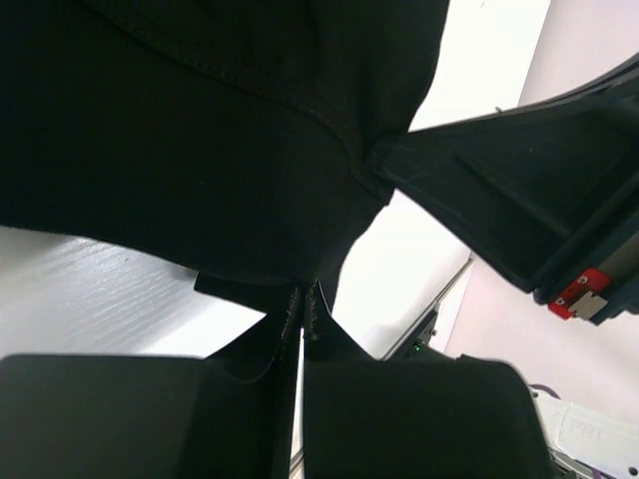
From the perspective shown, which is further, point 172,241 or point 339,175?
point 339,175

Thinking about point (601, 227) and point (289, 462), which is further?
point (601, 227)

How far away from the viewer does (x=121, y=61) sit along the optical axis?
0.11m

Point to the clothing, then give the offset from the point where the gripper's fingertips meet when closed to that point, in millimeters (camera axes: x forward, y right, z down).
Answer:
(200,130), offset (-19, -34, -53)

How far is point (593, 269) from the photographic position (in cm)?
13.0

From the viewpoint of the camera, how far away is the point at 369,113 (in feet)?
0.53

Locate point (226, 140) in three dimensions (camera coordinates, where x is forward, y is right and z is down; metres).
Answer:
(0.137, -0.032, -0.034)

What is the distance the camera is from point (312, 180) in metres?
0.16

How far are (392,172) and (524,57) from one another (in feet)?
1.71

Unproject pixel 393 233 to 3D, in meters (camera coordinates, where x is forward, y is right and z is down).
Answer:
(0.375, 0.072, -0.005)

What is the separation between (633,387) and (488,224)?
769 millimetres

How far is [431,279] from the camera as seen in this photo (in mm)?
572

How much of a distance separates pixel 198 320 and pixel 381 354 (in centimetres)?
34.5

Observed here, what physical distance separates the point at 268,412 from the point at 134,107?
0.327 ft

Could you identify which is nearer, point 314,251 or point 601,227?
point 601,227

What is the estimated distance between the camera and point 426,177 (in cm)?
15.4

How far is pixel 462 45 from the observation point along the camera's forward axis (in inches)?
13.72

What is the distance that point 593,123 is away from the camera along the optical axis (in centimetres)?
12.6
